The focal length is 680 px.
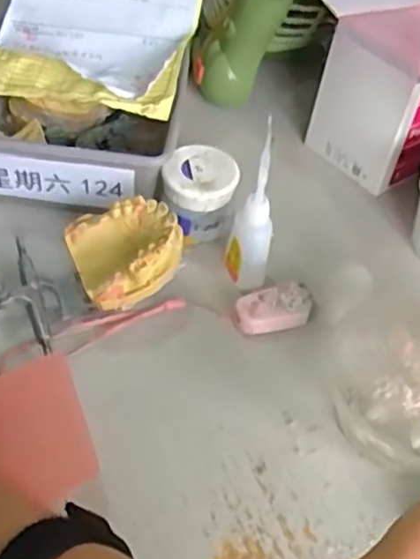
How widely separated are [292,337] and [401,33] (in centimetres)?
21.2

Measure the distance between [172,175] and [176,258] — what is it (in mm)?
66

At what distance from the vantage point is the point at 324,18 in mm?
552

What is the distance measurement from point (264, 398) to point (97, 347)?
100mm

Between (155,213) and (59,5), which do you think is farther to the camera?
(59,5)

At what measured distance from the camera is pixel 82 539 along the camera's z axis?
0.256m

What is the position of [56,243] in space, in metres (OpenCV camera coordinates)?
(-0.104, -0.024, 0.454)

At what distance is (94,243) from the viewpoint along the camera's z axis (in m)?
0.414

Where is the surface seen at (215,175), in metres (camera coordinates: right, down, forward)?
(0.004, -0.069, 0.446)

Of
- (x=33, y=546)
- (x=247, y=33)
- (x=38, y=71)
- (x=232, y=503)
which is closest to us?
(x=33, y=546)

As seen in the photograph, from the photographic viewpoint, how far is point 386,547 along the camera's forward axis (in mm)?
201

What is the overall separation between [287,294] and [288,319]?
1.7cm

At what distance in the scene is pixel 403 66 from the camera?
0.465 m

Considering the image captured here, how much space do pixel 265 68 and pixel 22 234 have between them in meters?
0.288

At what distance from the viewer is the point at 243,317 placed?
41.5 centimetres

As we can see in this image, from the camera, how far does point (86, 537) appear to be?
258mm

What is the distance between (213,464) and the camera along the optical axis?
1.186ft

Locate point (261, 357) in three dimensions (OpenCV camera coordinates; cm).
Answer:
(3.0, 4.6, 41.3)

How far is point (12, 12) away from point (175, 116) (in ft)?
0.550

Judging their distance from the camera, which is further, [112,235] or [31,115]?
[31,115]

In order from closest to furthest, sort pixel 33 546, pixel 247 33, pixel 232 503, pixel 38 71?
1. pixel 33 546
2. pixel 232 503
3. pixel 38 71
4. pixel 247 33

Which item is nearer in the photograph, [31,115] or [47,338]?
[47,338]

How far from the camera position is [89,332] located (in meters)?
0.402
